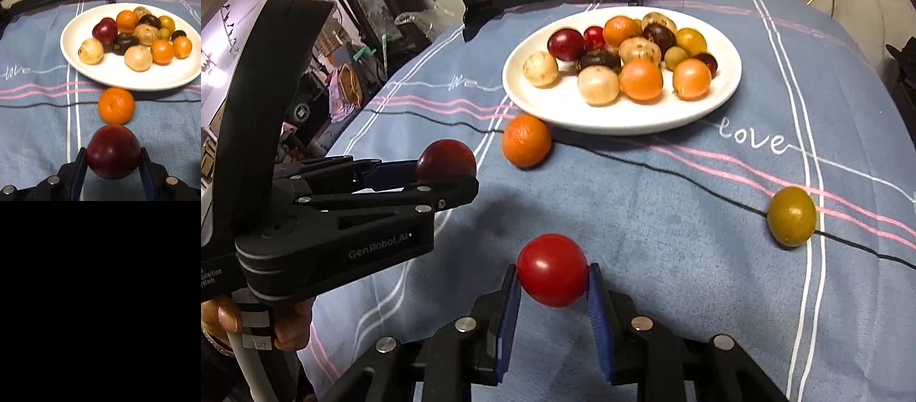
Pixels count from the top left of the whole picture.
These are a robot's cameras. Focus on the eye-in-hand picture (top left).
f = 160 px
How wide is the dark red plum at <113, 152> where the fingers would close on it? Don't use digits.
Four centimetres.
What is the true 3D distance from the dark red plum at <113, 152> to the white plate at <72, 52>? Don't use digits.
Nineteen centimetres.
